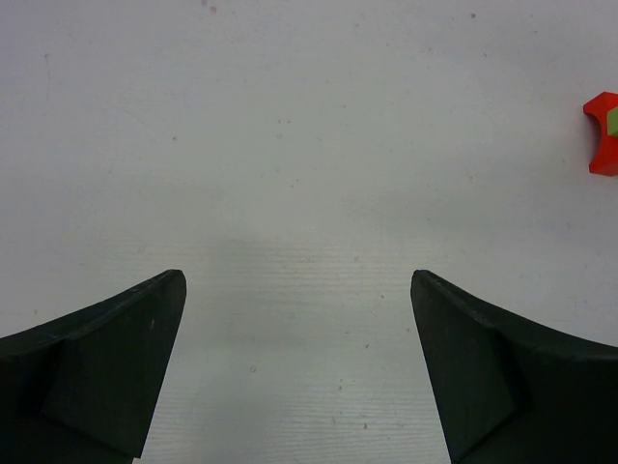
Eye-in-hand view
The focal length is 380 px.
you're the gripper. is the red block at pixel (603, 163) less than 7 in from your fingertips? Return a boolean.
false

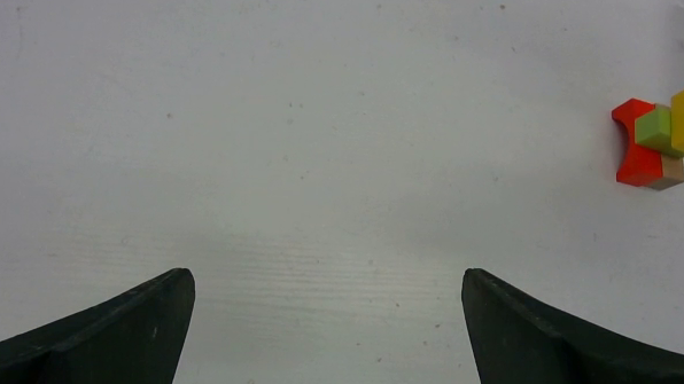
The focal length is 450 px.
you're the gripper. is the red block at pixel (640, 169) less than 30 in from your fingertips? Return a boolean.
true

